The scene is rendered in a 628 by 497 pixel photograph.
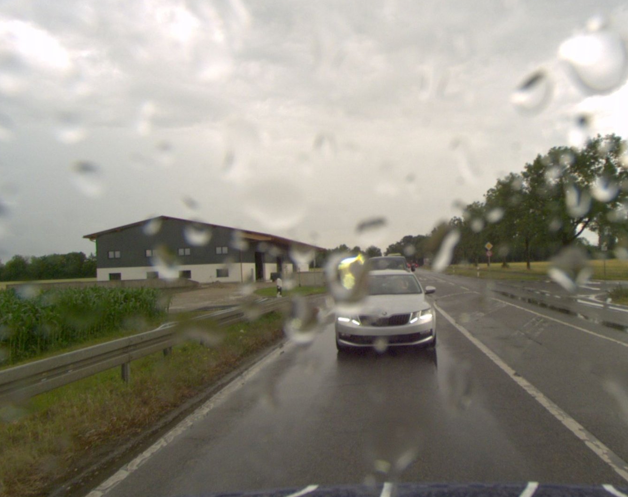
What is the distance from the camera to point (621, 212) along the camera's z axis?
3780 centimetres

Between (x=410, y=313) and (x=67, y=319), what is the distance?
39.5ft

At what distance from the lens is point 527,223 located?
136 feet

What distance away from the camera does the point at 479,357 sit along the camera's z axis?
267 inches

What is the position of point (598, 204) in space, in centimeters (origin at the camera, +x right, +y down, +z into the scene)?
(2301, -362, 3119)

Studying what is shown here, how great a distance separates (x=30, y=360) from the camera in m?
13.3

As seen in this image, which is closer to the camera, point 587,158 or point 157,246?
point 587,158

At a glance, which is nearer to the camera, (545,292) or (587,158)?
(545,292)

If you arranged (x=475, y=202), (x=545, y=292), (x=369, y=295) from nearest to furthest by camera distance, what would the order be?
1. (x=369, y=295)
2. (x=545, y=292)
3. (x=475, y=202)

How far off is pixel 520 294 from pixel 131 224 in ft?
210

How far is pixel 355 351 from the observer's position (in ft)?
22.8

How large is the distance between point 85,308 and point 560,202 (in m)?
34.0

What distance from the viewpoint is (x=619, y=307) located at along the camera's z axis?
12.9m

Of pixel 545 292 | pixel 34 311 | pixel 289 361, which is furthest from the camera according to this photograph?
pixel 545 292

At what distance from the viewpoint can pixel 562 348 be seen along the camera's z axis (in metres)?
7.14

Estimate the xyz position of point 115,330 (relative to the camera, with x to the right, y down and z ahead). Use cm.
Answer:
(-690, 299, 1681)

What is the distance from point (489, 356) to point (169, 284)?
5167cm

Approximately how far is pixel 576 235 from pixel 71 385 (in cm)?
4311

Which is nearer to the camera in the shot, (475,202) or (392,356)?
(392,356)

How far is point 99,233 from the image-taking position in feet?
237

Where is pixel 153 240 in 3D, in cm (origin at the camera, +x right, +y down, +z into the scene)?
(-2349, -106, 7091)

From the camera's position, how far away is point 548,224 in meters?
34.6

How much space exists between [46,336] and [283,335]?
26.5 feet
